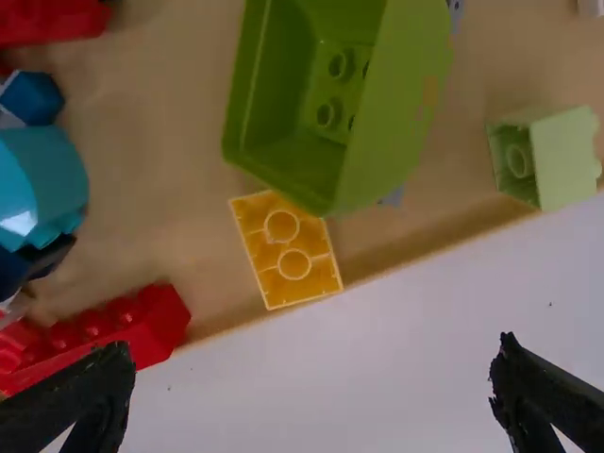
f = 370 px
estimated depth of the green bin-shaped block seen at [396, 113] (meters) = 0.096
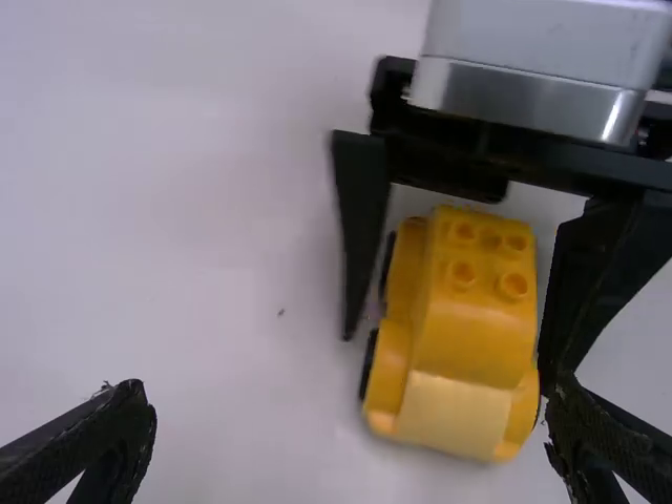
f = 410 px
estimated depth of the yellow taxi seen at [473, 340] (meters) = 0.120
